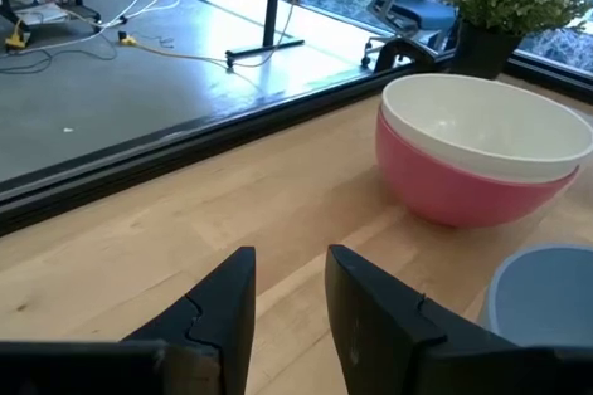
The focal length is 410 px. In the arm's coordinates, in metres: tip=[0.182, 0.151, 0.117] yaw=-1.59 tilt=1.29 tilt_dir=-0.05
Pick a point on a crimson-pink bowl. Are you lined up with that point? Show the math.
Crimson-pink bowl: pixel (453, 191)
Spot straight below the gripper: below the image
Error right in the image ≈ 0.143 m
Error up in the image ≈ 0.161 m
Image right, in the arm's axes = (cos(yaw), sin(yaw)) = (cos(-1.59), sin(-1.59)) = (-0.019, -1.000)
Image up, in the arm's axes = (-sin(yaw), cos(yaw)) = (1.000, -0.019)
Move = error right × image right + error up × image up = 0.143 × (-0.019, -1.000) + 0.161 × (1.000, -0.019) = (0.158, -0.146) m
New position = tip + move = (0.182, 0.151) + (0.158, -0.146) = (0.340, 0.005) m
Distance to move = √(0.158² + (-0.146)²) = 0.215 m
Lined up (within 0.02 m)? 0.215 ≥ 0.02, so no
